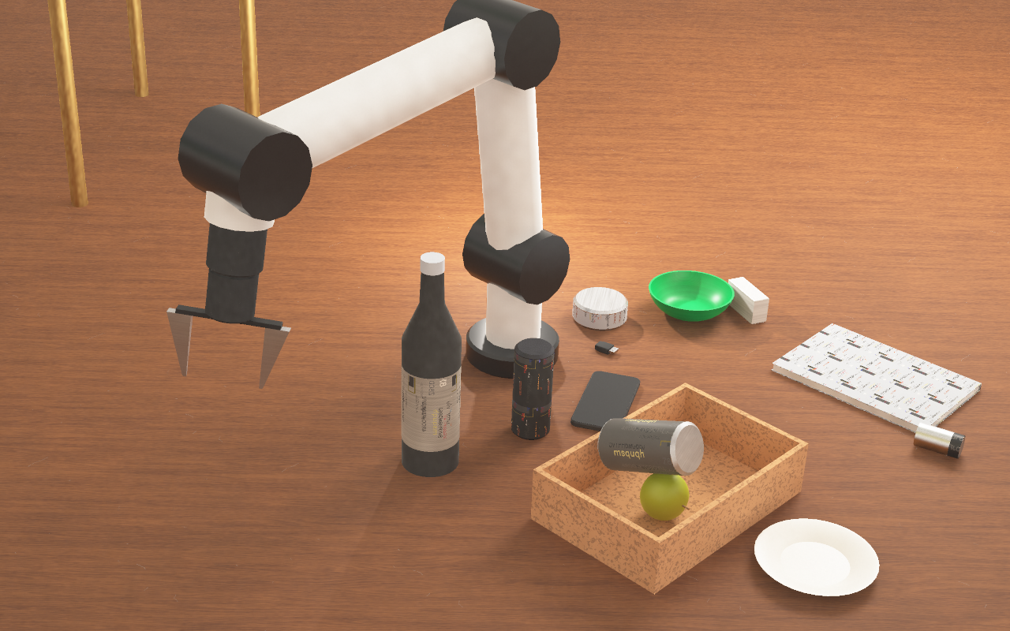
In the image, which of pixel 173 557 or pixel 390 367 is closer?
pixel 173 557

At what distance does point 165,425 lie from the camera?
6.657 feet

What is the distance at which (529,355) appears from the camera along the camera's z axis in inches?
77.30

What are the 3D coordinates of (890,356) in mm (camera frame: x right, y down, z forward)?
(576, 61, 2235)

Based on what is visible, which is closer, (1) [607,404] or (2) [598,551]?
(2) [598,551]

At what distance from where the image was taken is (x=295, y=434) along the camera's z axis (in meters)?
2.020

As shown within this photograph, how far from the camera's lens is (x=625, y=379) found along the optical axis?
2.158 m

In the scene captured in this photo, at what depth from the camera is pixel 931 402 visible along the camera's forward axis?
2.124 m

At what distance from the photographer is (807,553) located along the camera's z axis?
71.86 inches

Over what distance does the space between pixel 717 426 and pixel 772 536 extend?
20.9 cm

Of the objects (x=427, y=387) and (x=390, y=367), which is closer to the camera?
(x=427, y=387)

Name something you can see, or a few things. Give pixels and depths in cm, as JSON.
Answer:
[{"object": "plug", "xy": [606, 348], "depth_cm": 223.2}, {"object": "can", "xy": [600, 308], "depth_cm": 228.6}]

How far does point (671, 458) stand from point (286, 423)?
0.554m

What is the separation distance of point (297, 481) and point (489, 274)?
0.414 meters

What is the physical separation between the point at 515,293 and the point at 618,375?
0.203 meters

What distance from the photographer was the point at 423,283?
183.7 centimetres

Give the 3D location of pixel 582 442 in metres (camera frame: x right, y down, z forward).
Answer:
(0.098, 0.161, 1.892)

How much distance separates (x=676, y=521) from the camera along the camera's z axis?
1.874 metres
